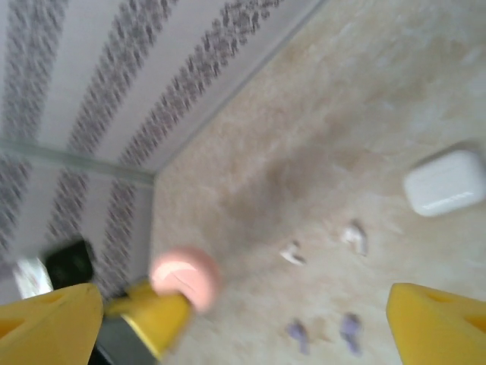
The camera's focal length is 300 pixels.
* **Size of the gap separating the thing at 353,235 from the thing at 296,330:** 11.1cm
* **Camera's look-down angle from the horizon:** 34°
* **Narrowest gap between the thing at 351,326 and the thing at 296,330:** 4.6cm
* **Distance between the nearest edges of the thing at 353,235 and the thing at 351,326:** 5.9cm
